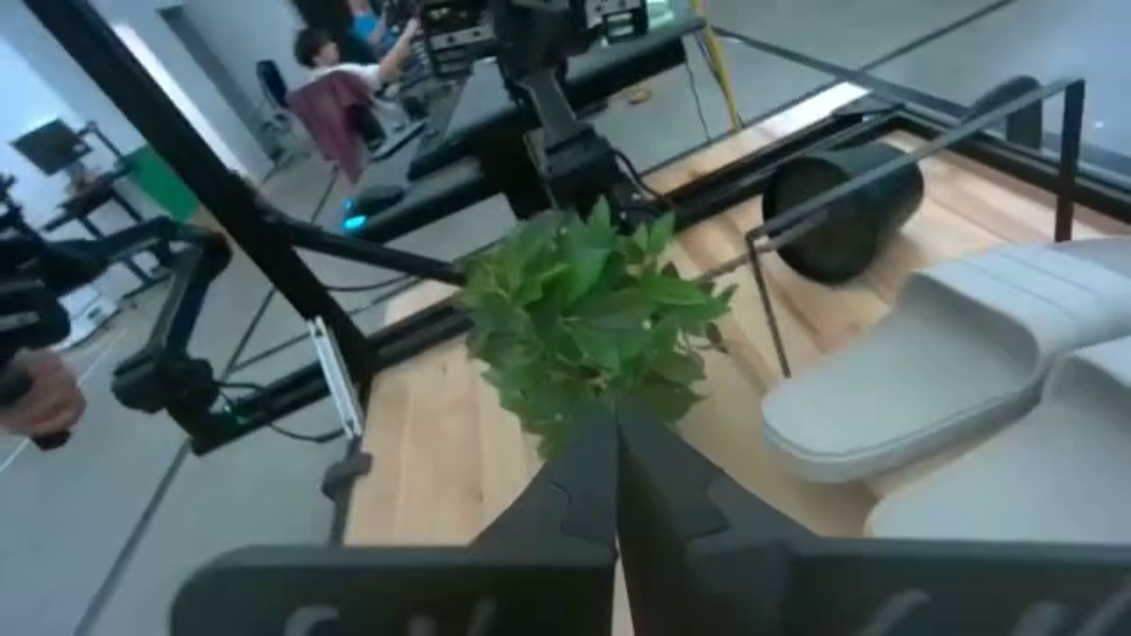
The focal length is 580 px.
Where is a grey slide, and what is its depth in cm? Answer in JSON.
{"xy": [937, 378], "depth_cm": 33.9}
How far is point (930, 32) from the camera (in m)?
2.725
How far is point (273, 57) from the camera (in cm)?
492.7
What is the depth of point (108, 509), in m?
2.592
